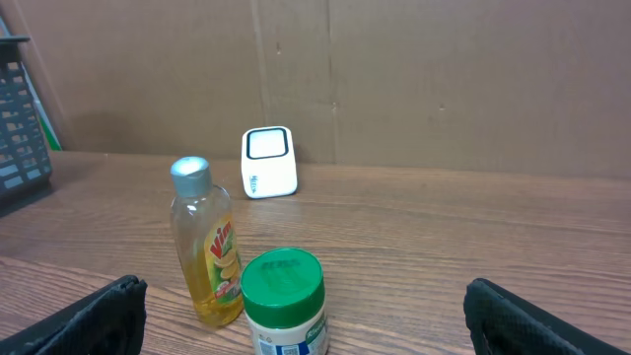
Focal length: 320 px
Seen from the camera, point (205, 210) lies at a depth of 272 millimeters.
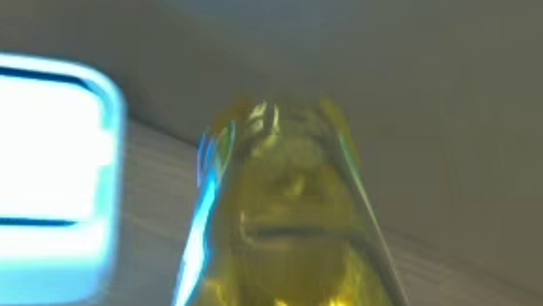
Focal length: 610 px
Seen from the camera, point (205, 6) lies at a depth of 357 millimeters.
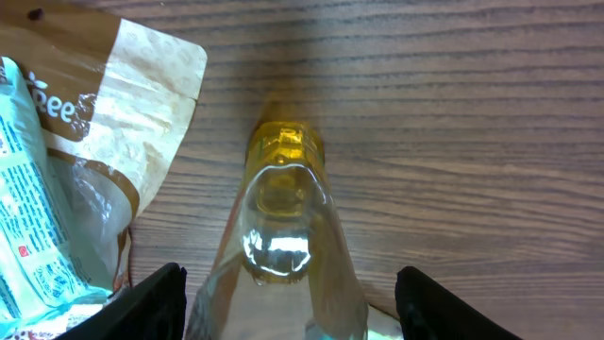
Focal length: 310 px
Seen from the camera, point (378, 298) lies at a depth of 233 millimeters.
